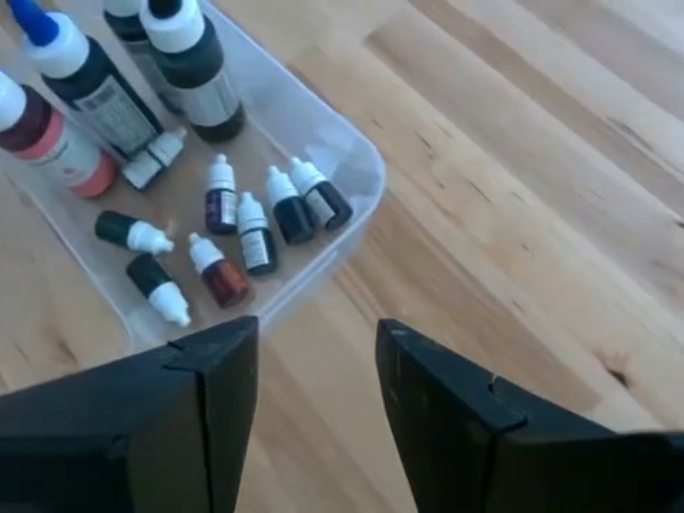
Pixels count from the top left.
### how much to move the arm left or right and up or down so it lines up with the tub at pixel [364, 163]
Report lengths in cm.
4.1 centimetres to the right, 1.1 centimetres up

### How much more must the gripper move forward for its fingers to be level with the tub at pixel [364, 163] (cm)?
18.8 centimetres

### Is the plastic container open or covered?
The plastic container is open at the top.

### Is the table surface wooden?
Yes, it's wood.

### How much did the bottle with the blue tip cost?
Can't tell from the photo.

